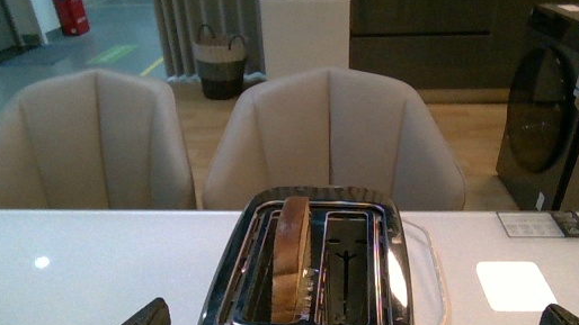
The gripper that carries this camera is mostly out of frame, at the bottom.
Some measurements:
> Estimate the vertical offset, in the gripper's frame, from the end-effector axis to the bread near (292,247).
0.115 metres down
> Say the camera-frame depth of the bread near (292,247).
0.329 metres
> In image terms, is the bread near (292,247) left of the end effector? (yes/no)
yes
